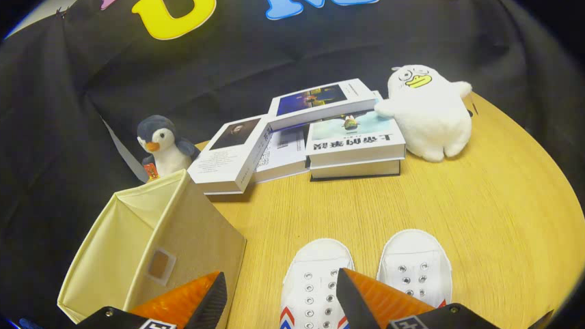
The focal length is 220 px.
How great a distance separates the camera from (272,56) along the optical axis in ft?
2.127

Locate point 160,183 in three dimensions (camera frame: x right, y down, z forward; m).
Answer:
(-0.179, 0.026, 0.266)

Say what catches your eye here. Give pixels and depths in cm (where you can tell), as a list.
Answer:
- round wooden table (486, 206)
- small penguin plush (163, 145): 46.2 cm
- beige fabric storage box (158, 244): 17.2 cm
- white duck plush (430, 112): 31.1 cm

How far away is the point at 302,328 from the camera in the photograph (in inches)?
6.43

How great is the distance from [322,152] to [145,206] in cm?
30.8

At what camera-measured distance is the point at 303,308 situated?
185mm

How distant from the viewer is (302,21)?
0.555 m

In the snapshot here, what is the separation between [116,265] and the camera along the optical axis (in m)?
0.253

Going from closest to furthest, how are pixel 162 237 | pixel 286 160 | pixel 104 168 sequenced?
pixel 162 237, pixel 286 160, pixel 104 168

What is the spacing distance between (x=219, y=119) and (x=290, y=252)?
669mm

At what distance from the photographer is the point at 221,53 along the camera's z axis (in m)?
0.637

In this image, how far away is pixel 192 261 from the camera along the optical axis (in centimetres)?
21.4

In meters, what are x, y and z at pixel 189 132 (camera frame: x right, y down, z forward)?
(-0.416, -0.161, 0.843)

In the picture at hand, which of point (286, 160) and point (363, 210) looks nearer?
point (363, 210)

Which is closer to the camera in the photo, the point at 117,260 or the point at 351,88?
the point at 117,260

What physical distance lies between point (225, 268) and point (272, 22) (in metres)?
0.738

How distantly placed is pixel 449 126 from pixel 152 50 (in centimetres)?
91.6

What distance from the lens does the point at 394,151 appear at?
331 millimetres
